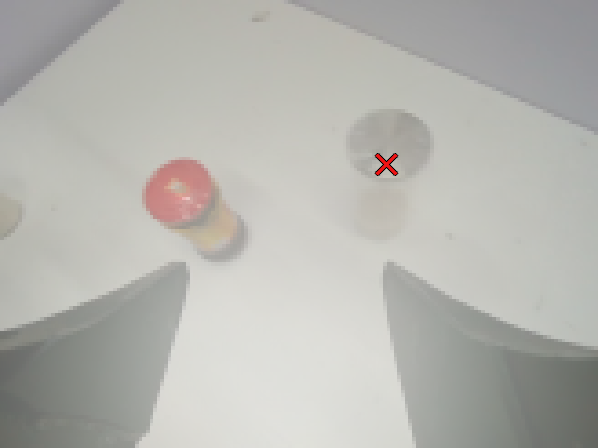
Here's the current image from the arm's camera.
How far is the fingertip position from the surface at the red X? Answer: 6.9 inches.
